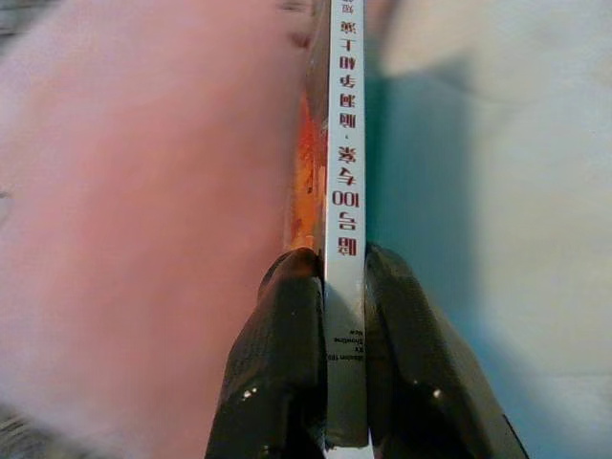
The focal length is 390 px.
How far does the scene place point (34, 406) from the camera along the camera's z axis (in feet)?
0.54

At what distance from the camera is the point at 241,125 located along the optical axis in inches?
7.70

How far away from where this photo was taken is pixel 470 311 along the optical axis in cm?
16.5

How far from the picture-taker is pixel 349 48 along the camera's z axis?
3.99 inches

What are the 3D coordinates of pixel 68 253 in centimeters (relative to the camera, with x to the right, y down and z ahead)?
(-10.4, 1.2, 17.1)

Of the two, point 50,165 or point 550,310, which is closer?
point 550,310

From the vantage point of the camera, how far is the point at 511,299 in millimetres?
157

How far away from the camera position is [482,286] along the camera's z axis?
6.56 inches

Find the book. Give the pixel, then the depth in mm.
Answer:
[345,144], 91 mm

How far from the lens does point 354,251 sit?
0.271ft

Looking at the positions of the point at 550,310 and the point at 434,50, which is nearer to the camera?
the point at 550,310

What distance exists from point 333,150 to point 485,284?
112 mm

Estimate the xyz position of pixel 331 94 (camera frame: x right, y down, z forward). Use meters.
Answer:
(0.007, -0.033, 0.095)

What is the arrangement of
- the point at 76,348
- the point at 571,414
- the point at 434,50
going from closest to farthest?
1. the point at 571,414
2. the point at 76,348
3. the point at 434,50

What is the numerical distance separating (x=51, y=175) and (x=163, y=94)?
0.07 meters

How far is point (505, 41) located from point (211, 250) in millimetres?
199

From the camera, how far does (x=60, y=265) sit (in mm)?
170

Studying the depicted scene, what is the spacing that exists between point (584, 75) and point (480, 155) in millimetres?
56
